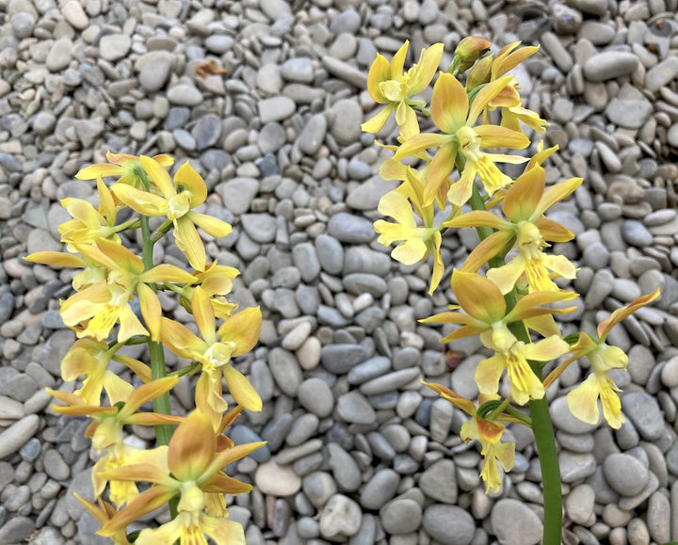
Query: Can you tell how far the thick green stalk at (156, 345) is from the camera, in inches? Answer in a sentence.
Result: The camera sees the thick green stalk at (156, 345) at a depth of 12.1 in.
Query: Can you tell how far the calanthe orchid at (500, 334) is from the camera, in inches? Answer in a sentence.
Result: The camera sees the calanthe orchid at (500, 334) at a depth of 11.7 in.
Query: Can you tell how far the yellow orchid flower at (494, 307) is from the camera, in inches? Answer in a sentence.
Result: The camera sees the yellow orchid flower at (494, 307) at a depth of 11.7 in.
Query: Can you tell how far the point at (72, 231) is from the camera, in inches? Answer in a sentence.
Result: The camera sees the point at (72, 231) at a depth of 12.6 in.
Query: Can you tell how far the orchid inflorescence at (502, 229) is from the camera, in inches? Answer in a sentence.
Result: The camera sees the orchid inflorescence at (502, 229) at a depth of 12.1 in.
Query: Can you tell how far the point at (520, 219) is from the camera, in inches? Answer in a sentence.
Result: The camera sees the point at (520, 219) at a depth of 12.0 in.
